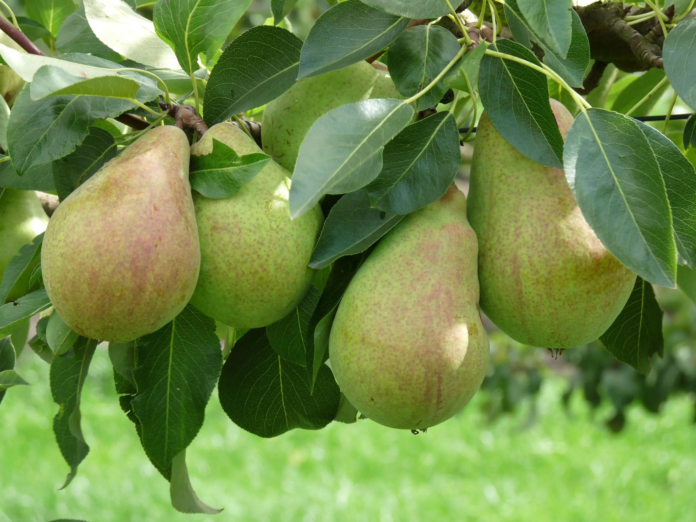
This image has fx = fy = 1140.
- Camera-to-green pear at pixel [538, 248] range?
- around 20.3 inches
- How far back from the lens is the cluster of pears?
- around 20.1 inches
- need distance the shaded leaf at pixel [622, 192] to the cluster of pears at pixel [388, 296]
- around 4.4 inches
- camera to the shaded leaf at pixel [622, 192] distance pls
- around 19.2 inches
